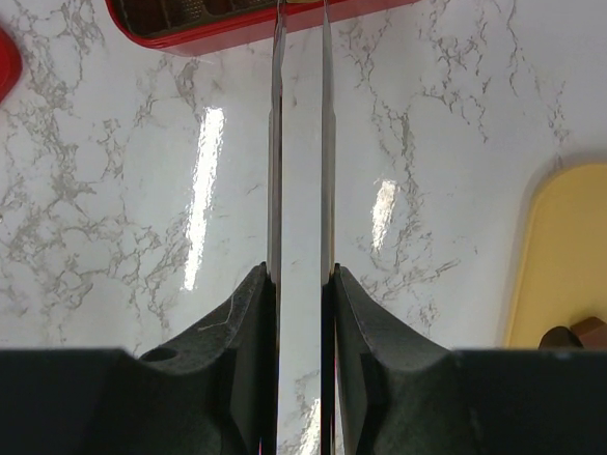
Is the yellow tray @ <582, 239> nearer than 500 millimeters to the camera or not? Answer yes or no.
yes
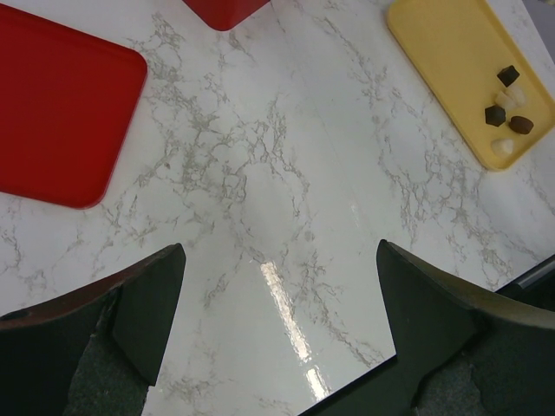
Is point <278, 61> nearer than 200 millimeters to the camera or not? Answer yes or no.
no
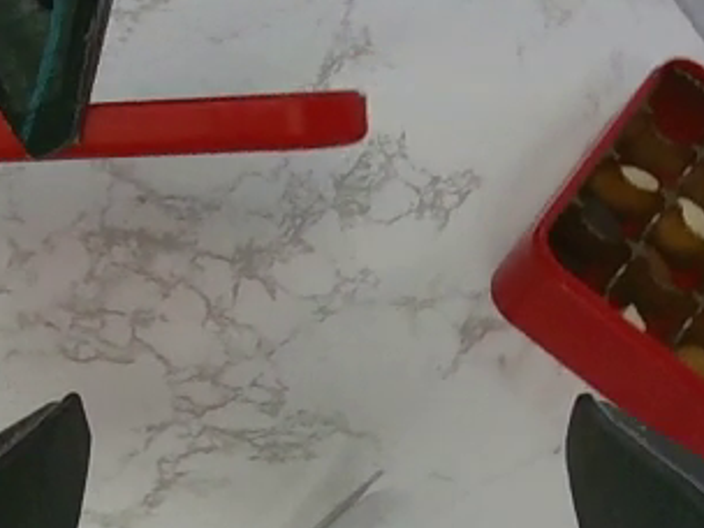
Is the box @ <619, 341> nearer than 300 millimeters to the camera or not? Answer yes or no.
no
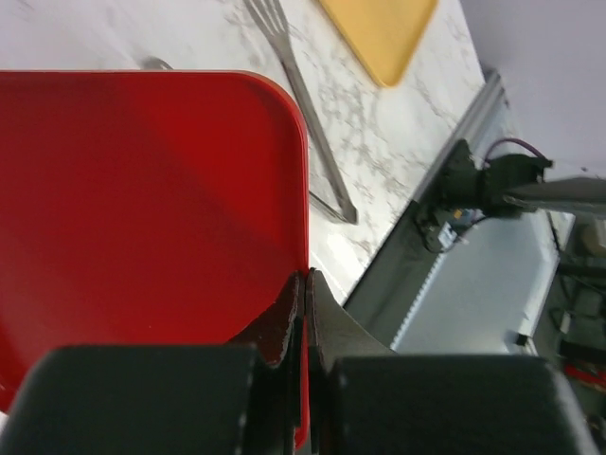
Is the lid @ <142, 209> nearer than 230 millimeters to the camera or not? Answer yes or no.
yes
